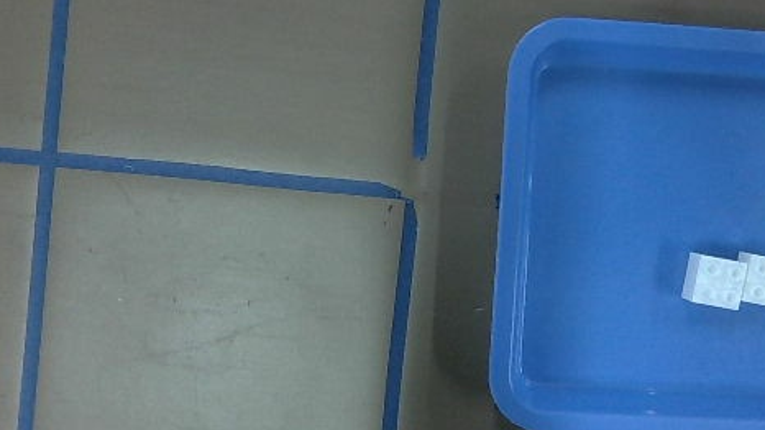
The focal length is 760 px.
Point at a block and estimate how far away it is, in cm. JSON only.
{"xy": [713, 281], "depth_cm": 50.1}
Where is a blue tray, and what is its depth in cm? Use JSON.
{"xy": [662, 141], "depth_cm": 51.6}
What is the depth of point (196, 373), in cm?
50.9
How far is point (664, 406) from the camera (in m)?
0.507
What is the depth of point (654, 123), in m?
0.515
